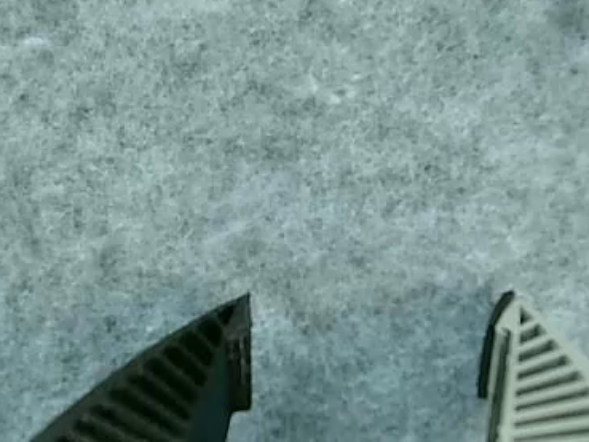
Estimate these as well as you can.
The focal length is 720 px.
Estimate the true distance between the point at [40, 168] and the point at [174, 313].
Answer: approximately 3.9 centimetres
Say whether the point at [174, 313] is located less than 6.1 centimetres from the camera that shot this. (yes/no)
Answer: no
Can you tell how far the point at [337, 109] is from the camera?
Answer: approximately 13.1 centimetres
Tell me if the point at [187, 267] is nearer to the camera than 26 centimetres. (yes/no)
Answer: yes
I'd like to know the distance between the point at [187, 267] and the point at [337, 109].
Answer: approximately 4.0 centimetres
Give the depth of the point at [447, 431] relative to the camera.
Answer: approximately 12.6 centimetres
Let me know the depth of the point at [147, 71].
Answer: approximately 13.7 centimetres
